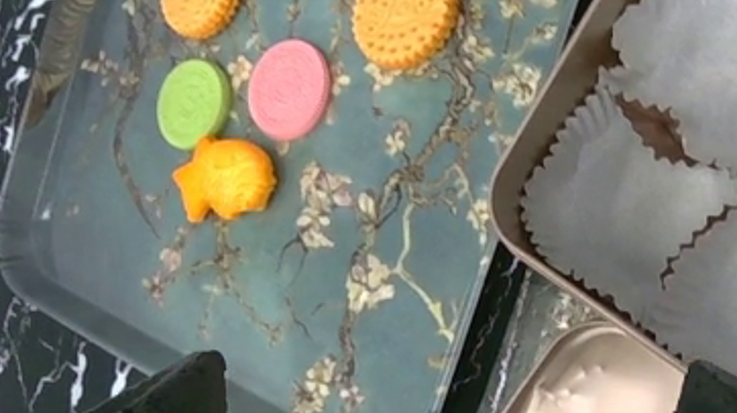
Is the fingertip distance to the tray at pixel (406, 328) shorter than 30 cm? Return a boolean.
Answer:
True
